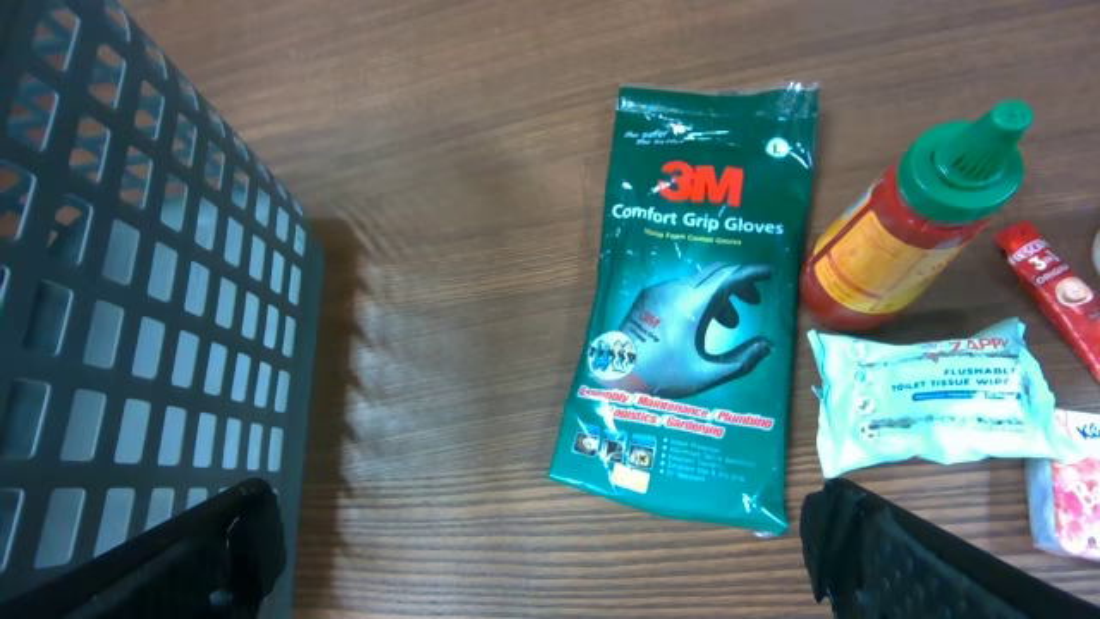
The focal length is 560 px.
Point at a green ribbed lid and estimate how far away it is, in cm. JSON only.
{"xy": [959, 171], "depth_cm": 21.3}
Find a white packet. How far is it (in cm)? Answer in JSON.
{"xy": [946, 403], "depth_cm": 29.7}
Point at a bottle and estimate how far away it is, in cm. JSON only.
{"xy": [884, 250], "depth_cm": 25.9}
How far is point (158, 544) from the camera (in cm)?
6.9
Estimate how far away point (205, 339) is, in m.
0.285
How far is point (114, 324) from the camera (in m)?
0.232
